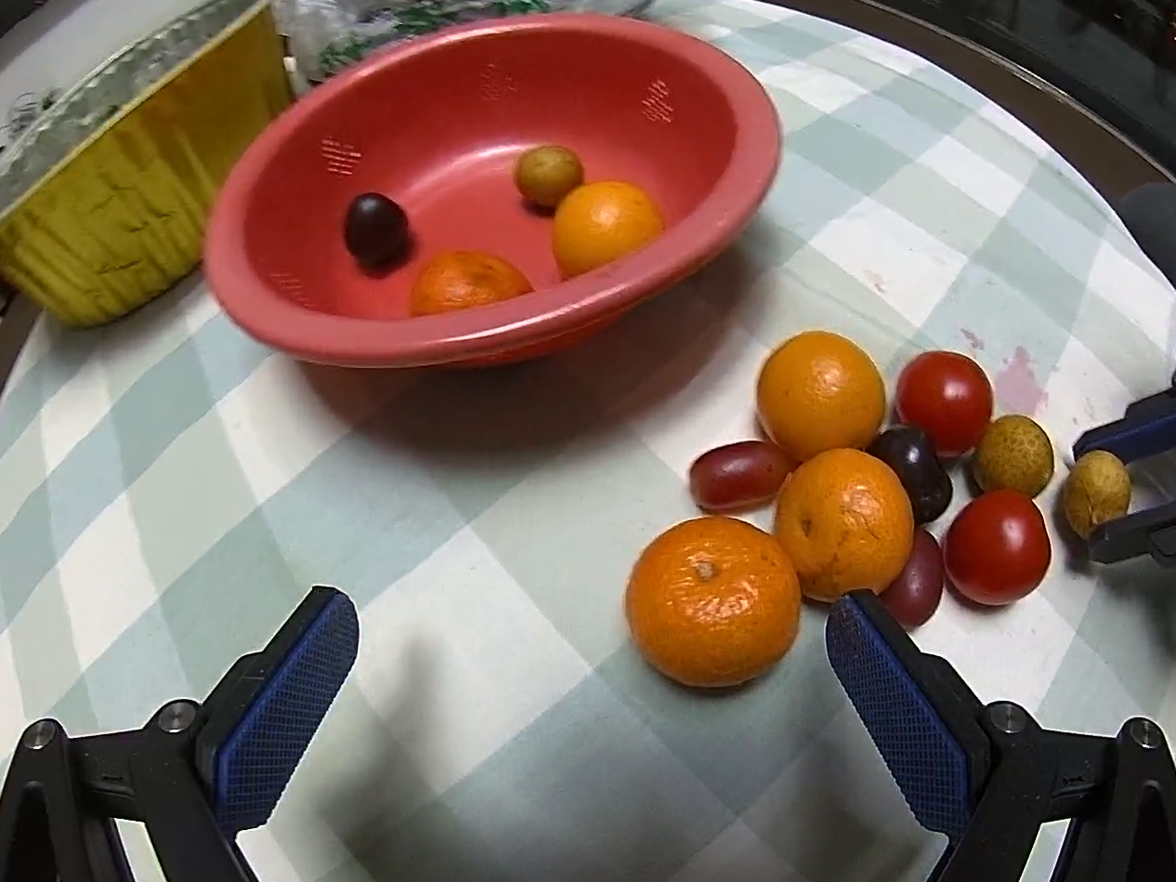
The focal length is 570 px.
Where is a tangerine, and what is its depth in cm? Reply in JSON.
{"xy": [456, 278], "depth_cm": 16.1}
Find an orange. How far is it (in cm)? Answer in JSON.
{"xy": [713, 588], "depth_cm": 11.3}
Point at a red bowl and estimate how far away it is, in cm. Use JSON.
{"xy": [430, 123], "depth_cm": 23.0}
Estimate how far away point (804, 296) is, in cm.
19.1
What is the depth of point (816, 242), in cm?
20.5
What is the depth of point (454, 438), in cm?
17.4
